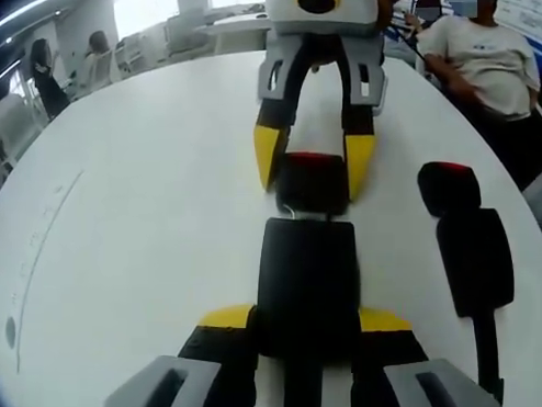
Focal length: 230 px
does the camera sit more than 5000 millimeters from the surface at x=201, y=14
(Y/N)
N.
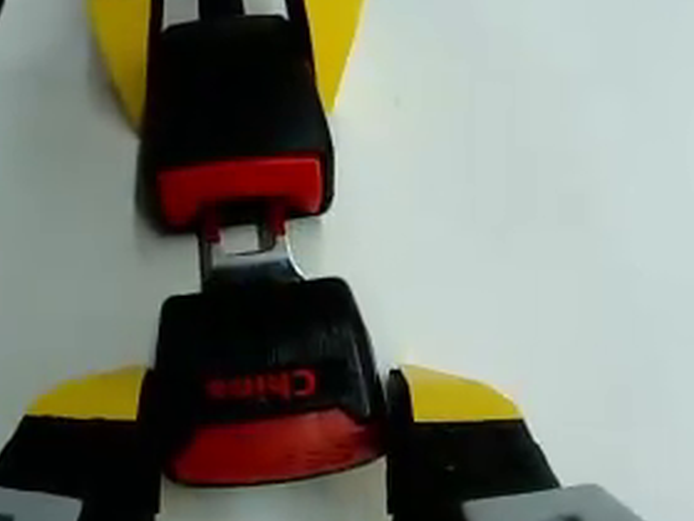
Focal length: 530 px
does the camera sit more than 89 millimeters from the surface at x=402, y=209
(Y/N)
Y.
